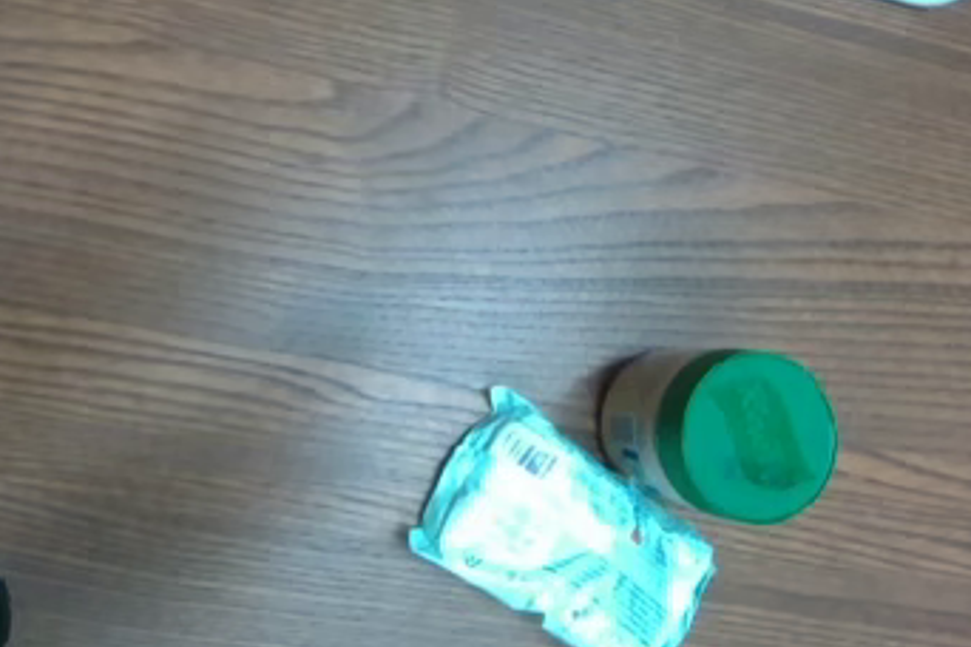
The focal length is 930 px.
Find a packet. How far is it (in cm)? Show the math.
Location: (543, 532)
Edges: (450, 463), (693, 615)
Size in pixels = √((693 - 450)² + (615 - 463)²) = 287 px
Real size ≈ 12.0 cm
Depth = focal length · real size / size in pixels = 930 · 12.0 / 287 = 38.9 cm
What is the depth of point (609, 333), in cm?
42.7
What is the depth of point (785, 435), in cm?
34.8
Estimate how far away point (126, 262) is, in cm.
38.5
